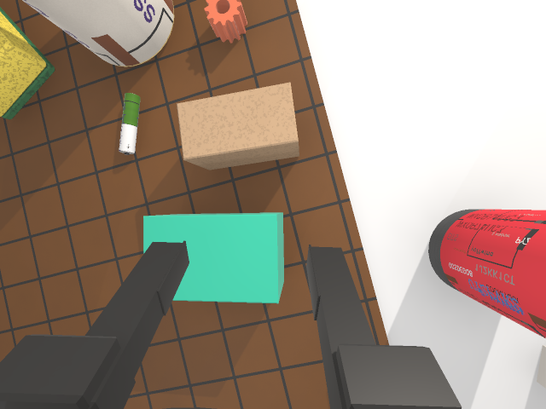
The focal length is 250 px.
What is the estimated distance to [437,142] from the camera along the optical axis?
0.563 feet

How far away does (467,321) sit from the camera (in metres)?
0.17

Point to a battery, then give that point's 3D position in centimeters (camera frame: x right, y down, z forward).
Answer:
(130, 123), at (-10.6, -6.0, 18.6)

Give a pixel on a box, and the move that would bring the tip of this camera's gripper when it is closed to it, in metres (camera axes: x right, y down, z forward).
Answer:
(239,128), offset (-0.009, -0.064, 0.038)

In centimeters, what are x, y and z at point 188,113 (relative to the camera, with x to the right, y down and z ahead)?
(-4.9, -5.3, 14.6)

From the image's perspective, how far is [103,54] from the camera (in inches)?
7.00

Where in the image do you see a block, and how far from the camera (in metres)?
(225,255), 0.140 metres

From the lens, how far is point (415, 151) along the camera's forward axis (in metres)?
0.17

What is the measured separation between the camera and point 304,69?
181 millimetres

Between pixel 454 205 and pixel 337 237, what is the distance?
0.08 m

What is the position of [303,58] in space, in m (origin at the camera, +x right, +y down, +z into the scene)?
(0.022, -0.106, 0.181)

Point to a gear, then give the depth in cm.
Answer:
(227, 21), 17.0 cm

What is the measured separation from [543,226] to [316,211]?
0.360ft

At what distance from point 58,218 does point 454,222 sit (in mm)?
291

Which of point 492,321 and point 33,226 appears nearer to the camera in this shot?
point 492,321

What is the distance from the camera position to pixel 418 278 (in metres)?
0.17

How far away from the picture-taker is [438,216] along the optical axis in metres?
0.17

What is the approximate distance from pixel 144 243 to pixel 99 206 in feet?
0.28

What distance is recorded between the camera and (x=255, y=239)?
13.9cm
